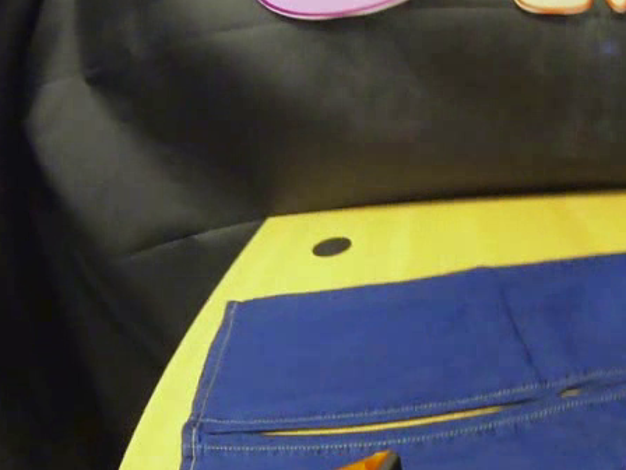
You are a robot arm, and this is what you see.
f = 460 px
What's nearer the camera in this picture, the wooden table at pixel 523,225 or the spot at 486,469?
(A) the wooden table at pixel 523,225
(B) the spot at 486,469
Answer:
(B)
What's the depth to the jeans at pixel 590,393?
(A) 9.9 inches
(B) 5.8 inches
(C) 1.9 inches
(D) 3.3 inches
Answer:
(A)
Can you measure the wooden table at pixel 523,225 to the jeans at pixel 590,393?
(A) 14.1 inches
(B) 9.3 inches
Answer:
(A)
